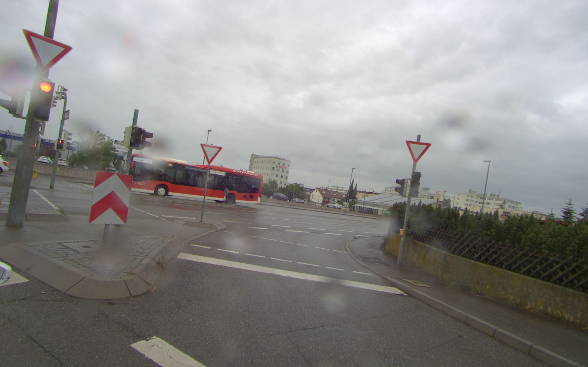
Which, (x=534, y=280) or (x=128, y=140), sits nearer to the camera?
(x=534, y=280)

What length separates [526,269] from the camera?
627 centimetres

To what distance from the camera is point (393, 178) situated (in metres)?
10.5

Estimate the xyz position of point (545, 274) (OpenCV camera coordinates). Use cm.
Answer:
(492, 158, 595)

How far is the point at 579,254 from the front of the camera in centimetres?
561

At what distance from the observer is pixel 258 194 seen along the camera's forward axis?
29.2 m

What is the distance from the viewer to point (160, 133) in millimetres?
4705

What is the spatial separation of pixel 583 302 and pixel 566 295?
0.97 feet

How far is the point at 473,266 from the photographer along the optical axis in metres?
7.38

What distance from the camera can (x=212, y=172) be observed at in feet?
85.4

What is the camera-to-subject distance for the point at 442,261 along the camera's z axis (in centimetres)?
830

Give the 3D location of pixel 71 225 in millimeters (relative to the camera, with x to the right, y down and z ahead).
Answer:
(-5654, 816, 7623)

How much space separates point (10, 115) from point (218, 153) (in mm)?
6111

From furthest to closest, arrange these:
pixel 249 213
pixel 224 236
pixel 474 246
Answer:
pixel 249 213
pixel 224 236
pixel 474 246

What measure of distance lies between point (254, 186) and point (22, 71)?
24.0 m

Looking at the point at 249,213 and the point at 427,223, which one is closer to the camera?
the point at 427,223

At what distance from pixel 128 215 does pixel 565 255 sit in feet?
26.3

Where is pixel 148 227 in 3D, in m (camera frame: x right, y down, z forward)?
(-4.43, 1.05, 9.11)

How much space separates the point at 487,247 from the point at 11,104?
1078 centimetres

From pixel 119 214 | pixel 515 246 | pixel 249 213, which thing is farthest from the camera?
pixel 249 213

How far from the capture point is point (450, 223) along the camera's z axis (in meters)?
8.82

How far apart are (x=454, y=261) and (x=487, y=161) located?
27165mm

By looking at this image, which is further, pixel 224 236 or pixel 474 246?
pixel 224 236
